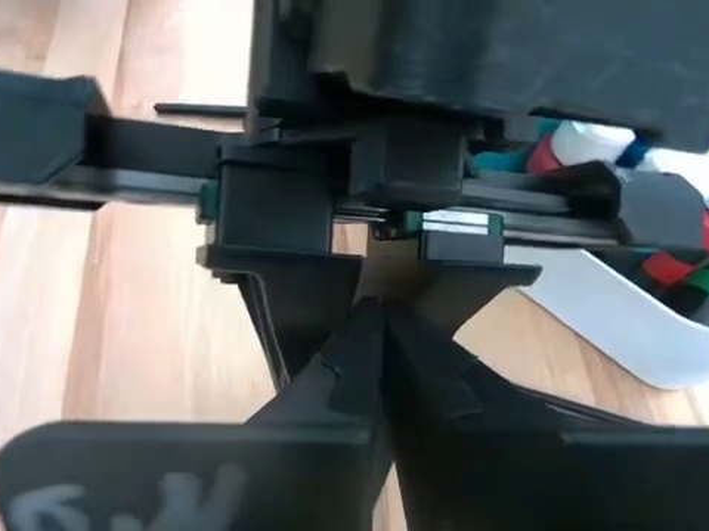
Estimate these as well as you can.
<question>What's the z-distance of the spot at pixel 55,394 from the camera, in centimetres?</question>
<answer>21</answer>
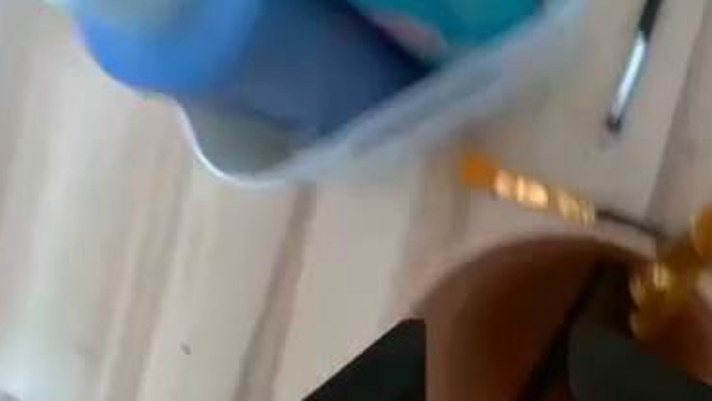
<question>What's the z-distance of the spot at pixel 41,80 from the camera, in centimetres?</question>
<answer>35</answer>
